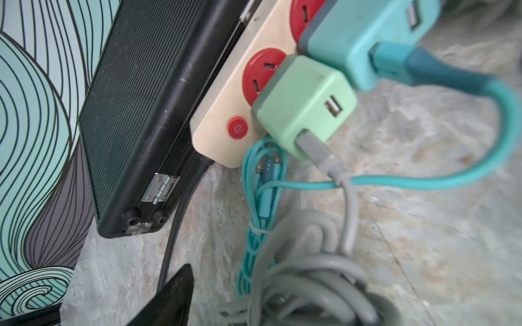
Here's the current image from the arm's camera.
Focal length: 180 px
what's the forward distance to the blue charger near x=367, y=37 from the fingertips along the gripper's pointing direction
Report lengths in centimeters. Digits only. 2.8
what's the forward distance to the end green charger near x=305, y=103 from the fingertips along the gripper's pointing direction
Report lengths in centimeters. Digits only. 2.7
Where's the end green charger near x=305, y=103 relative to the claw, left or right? right
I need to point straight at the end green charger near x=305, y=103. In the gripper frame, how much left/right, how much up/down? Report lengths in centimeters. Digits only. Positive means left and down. [-2.2, -7.4]
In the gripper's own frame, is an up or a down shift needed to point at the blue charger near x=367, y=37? up
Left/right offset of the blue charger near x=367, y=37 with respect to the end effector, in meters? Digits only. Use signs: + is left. -0.046
